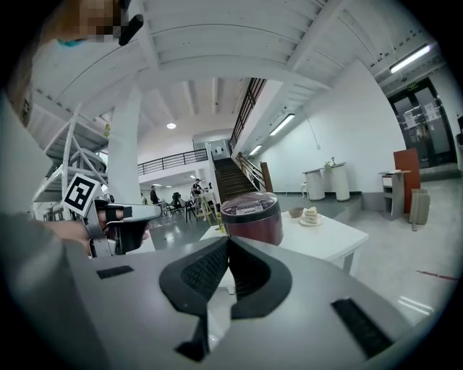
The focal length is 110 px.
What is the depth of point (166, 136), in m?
6.576
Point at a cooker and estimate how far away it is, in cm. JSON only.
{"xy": [251, 216], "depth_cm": 33.5}
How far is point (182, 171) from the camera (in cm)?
632.1
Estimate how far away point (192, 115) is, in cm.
677.1
